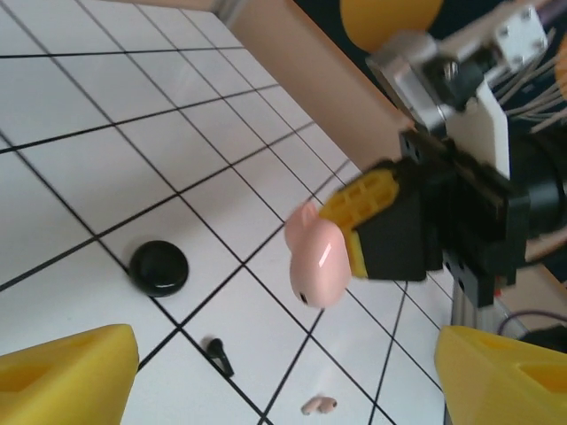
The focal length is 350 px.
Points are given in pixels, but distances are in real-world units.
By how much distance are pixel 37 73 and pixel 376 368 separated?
1.545ft

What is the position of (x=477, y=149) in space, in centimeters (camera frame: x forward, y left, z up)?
(17.7, -10.0, 3.3)

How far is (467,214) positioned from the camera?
0.180 metres

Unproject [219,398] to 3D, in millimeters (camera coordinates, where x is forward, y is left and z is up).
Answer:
(271, 49, -143)

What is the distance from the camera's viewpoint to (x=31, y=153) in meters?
0.292

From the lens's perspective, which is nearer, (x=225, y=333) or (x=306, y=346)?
(x=225, y=333)

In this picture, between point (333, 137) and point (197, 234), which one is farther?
point (333, 137)

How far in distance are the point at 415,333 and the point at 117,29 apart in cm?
57.5

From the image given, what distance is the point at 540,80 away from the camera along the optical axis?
56.5 cm

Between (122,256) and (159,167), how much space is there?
116 millimetres

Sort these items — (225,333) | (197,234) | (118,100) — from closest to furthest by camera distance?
(225,333)
(197,234)
(118,100)

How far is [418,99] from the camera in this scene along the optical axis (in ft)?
0.529

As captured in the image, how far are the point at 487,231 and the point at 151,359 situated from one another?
9.33 inches

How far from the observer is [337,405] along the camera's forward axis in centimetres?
33.4

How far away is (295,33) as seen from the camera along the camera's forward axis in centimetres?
70.5

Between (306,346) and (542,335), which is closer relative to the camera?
(306,346)

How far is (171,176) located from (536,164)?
0.316 m

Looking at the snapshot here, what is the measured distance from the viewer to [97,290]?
0.262 metres

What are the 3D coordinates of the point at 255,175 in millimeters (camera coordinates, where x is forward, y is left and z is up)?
(464, 35, 51)

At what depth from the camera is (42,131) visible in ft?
1.017

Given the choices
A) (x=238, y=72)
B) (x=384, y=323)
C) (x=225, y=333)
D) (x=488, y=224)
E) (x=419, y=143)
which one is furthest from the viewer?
(x=238, y=72)

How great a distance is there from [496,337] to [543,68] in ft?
2.159

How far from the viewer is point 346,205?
0.675ft
